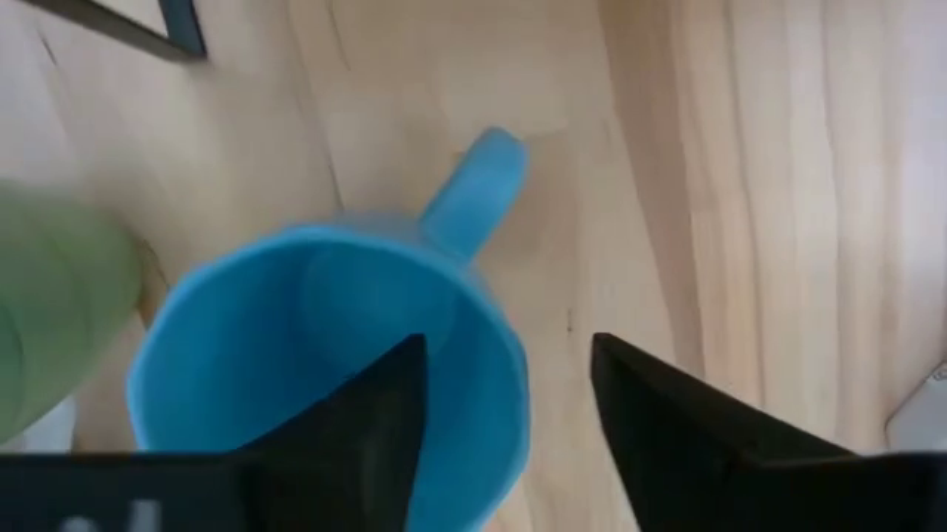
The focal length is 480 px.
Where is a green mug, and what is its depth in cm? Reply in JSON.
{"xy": [70, 268], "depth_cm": 15.3}
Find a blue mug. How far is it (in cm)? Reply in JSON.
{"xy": [277, 319], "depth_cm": 17.1}
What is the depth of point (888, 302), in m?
0.22
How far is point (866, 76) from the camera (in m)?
0.20
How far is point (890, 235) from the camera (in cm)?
21.2
